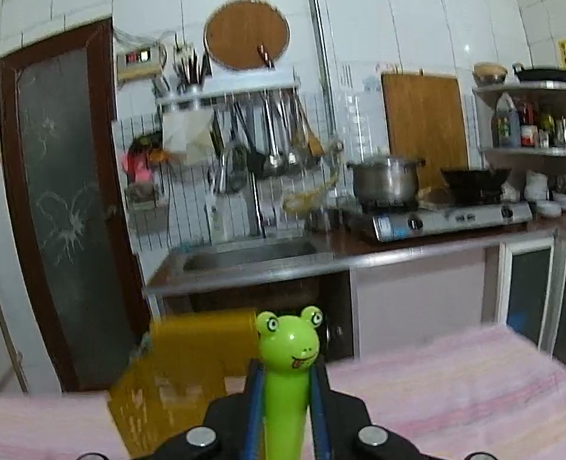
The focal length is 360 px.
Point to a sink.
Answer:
(252, 253)

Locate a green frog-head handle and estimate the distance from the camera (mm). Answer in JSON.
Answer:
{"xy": [285, 404], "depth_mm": 101}

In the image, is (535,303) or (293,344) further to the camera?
(535,303)

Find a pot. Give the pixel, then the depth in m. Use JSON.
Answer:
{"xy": [386, 176], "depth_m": 1.216}

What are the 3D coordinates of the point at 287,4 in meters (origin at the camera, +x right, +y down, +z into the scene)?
(0.018, -1.055, 1.454)

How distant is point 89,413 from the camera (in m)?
0.410

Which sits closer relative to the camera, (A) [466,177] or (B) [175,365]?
(B) [175,365]

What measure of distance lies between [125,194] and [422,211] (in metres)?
1.211

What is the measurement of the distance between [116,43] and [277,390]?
1732mm

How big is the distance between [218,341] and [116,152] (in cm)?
139.6

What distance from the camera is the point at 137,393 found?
297mm

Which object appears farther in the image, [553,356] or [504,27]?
[504,27]

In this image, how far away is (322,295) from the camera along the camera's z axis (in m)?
1.240

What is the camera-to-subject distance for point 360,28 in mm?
1514

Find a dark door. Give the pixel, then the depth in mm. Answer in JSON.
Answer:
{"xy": [64, 202], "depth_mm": 1476}

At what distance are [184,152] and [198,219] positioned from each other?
32.3 centimetres

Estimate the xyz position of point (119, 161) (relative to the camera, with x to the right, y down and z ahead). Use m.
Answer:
(-0.710, -0.314, 1.463)

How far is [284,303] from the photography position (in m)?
1.147

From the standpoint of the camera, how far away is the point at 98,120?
1.426 m

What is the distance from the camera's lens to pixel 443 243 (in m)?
1.103

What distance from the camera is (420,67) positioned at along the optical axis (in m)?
1.577
